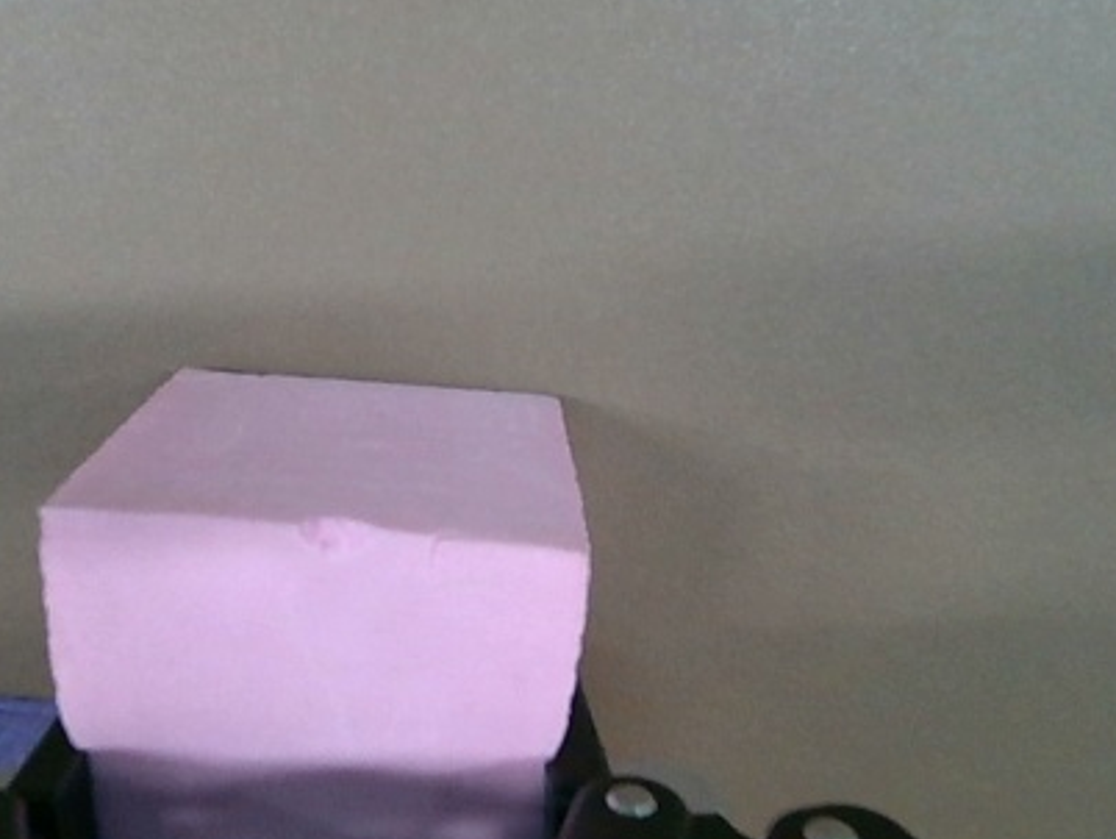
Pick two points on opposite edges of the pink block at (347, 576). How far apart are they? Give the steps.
Physical span ≈ 5.8 cm
Endpoints: (42, 555), (585, 594)
Apparent span = √((585 − 42)² + (594 − 555)²) = 544 px
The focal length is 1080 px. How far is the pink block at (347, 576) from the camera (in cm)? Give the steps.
Distance from the camera = focal length × physical span / apparent span = 1080 × 5.8 / 544 = 11.5 cm
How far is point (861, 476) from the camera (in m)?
0.175
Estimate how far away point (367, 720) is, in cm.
11.8
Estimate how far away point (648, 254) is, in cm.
17.2
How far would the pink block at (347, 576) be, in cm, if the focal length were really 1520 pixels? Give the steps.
Distance from the camera = focal length × physical span / apparent span = 1520 × 5.8 / 544 = 16.2 cm
